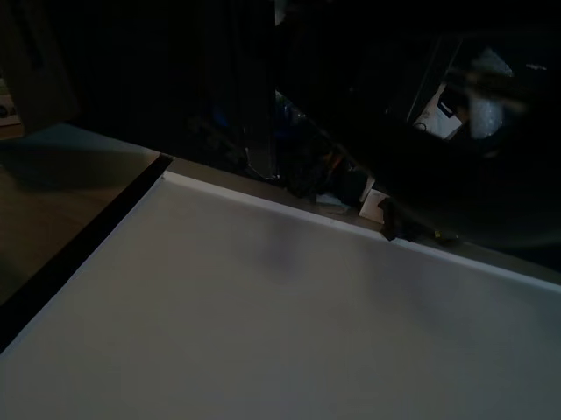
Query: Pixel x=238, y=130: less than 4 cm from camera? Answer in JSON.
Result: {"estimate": false}
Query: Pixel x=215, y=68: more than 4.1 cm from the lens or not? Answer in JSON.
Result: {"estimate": true}
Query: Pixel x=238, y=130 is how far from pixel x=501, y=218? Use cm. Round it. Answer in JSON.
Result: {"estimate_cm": 6}
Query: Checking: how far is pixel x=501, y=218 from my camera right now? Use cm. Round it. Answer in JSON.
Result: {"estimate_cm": 5}
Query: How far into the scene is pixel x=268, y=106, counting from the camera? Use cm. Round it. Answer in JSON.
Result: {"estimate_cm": 8}
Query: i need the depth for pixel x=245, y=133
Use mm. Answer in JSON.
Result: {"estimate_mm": 81}
